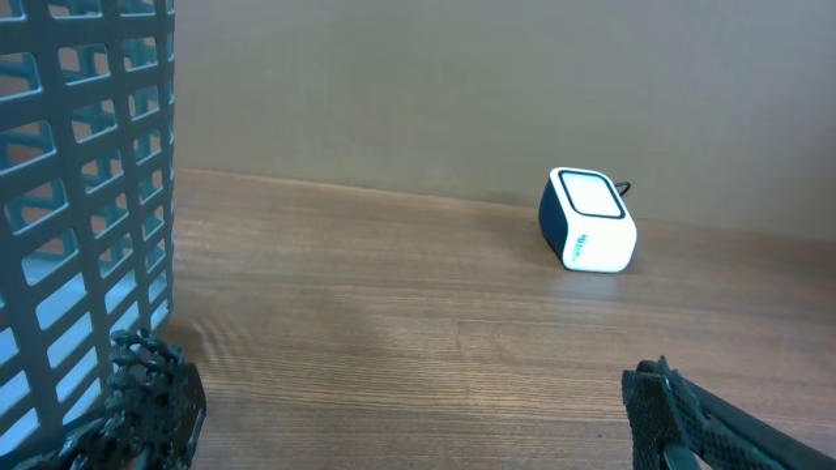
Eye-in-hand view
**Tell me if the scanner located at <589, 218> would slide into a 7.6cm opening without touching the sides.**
No.

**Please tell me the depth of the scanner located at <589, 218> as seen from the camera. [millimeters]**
487mm.

